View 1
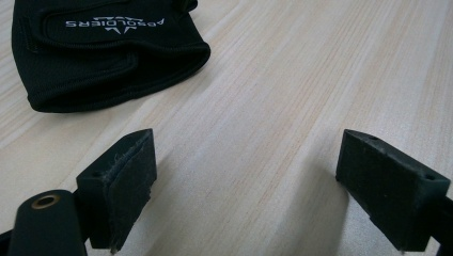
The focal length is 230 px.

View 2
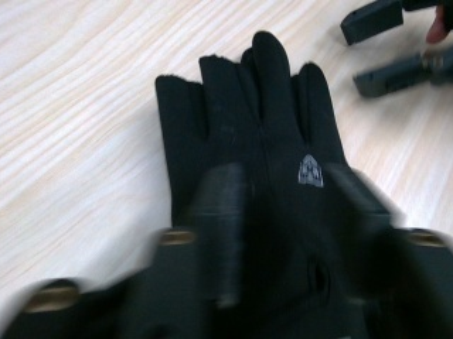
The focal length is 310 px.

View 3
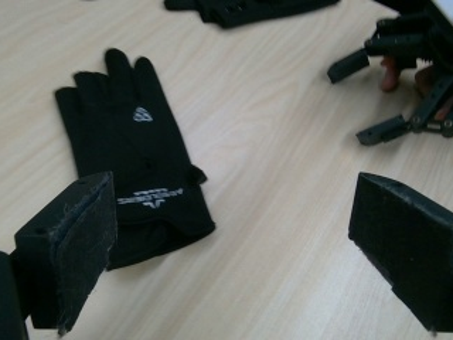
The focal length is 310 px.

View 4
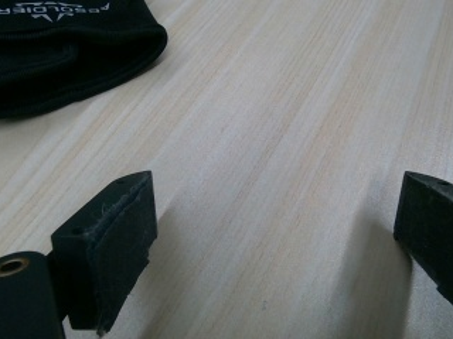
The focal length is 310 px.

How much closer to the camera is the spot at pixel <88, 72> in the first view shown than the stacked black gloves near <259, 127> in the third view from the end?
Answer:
75mm.
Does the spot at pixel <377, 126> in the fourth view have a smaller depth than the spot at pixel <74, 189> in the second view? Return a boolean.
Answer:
True
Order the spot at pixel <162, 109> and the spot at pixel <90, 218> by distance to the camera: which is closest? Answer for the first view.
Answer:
The spot at pixel <90, 218>.
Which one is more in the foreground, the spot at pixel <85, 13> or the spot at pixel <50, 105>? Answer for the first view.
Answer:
The spot at pixel <50, 105>.
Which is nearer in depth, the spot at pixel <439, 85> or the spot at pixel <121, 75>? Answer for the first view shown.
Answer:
The spot at pixel <121, 75>.
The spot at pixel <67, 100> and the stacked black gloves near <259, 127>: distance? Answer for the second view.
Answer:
110mm.
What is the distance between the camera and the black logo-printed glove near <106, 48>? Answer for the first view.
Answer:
113mm.
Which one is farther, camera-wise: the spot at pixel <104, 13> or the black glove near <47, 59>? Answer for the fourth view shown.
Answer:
The spot at pixel <104, 13>.
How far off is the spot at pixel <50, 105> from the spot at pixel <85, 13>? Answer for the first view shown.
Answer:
56mm.
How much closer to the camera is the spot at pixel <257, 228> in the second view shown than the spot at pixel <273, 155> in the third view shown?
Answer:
134mm.
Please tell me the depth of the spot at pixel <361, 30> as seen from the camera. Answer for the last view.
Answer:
147mm.
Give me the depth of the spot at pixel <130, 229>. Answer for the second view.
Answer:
154mm.
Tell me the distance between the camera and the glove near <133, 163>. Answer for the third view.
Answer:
241mm.
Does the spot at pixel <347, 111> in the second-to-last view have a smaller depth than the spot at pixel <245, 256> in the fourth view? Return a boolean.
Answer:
False
